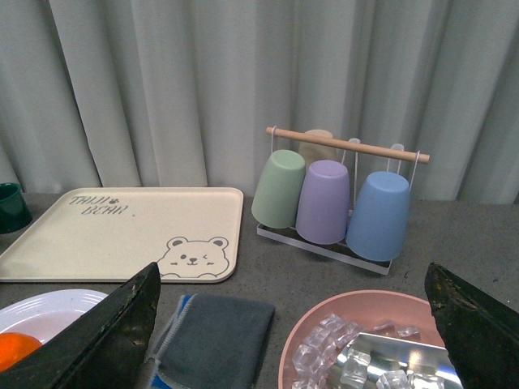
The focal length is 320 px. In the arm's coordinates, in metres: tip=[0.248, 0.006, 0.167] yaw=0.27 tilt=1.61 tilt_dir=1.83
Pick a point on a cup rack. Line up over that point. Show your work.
Cup rack: pixel (370, 148)
Going straight down, the gripper lands: below the image
Error right in the image ≈ 0.153 m
Error up in the image ≈ 0.375 m
Image right, in the arm's axes = (cos(yaw), sin(yaw)) = (cos(0.27), sin(0.27)) = (0.964, 0.267)
Image up, in the arm's axes = (-sin(yaw), cos(yaw)) = (-0.267, 0.964)
Move = error right × image right + error up × image up = 0.153 × (0.964, 0.267) + 0.375 × (-0.267, 0.964) = (0.047, 0.402) m
Target = tip + move = (0.248, 0.006) + (0.047, 0.402) = (0.295, 0.408) m
Length of the move = √(0.047² + 0.402²) = 0.405 m
Lined up to begin with (within 0.02 m)? 0.405 ≥ 0.02, so no
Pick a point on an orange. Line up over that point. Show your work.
Orange: pixel (12, 348)
Going straight down, the gripper lands: below the image
Error right in the image ≈ -0.265 m
Error up in the image ≈ 0.140 m
Image right, in the arm's axes = (cos(yaw), sin(yaw)) = (cos(0.27), sin(0.27)) = (0.964, 0.267)
Image up, in the arm's axes = (-sin(yaw), cos(yaw)) = (-0.267, 0.964)
Move = error right × image right + error up × image up = -0.265 × (0.964, 0.267) + 0.140 × (-0.267, 0.964) = (-0.293, 0.064) m
Target = tip + move = (0.248, 0.006) + (-0.293, 0.064) = (-0.045, 0.070) m
Length of the move = √((-0.293)² + 0.064²) = 0.300 m
Lined up to begin with (within 0.02 m)? 0.300 ≥ 0.02, so no
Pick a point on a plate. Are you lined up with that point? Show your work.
Plate: pixel (49, 308)
Going straight down, the gripper lands: below the image
Error right in the image ≈ -0.284 m
Error up in the image ≈ 0.219 m
Image right, in the arm's axes = (cos(yaw), sin(yaw)) = (cos(0.27), sin(0.27)) = (0.964, 0.267)
Image up, in the arm's axes = (-sin(yaw), cos(yaw)) = (-0.267, 0.964)
Move = error right × image right + error up × image up = -0.284 × (0.964, 0.267) + 0.219 × (-0.267, 0.964) = (-0.332, 0.135) m
Target = tip + move = (0.248, 0.006) + (-0.332, 0.135) = (-0.084, 0.141) m
Length of the move = √((-0.332)² + 0.135²) = 0.358 m
Lined up (within 0.02 m)? 0.358 ≥ 0.02, so no
